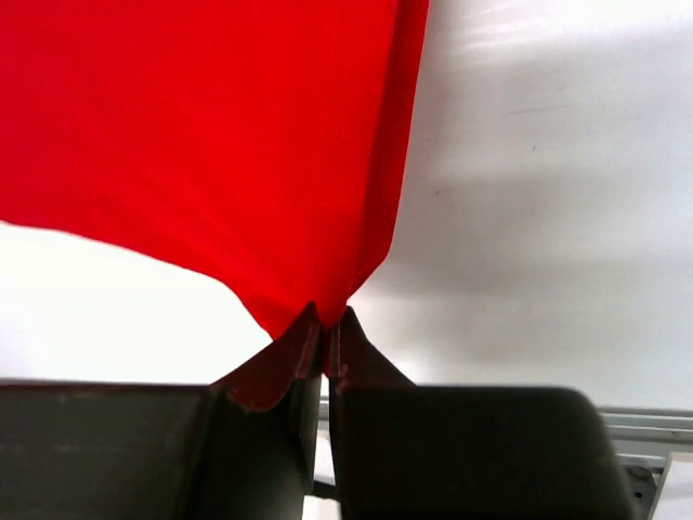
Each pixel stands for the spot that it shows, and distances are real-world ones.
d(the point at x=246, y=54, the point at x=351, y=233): 80 mm
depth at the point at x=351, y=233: 182 mm
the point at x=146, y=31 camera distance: 163 mm
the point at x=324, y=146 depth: 169 mm
